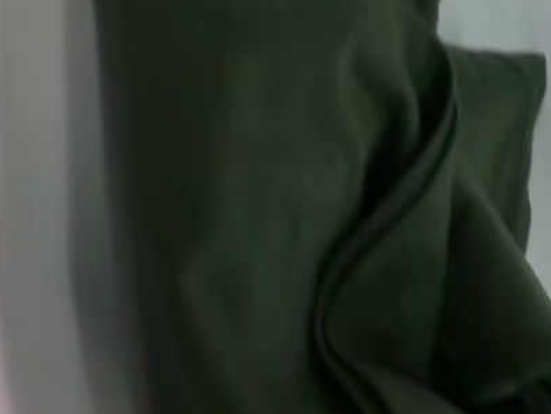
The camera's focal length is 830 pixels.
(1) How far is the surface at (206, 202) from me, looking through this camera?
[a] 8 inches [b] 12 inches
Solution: a
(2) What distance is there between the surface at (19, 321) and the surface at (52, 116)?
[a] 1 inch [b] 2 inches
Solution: b
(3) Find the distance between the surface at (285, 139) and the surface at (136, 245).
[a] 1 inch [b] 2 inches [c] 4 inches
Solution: b
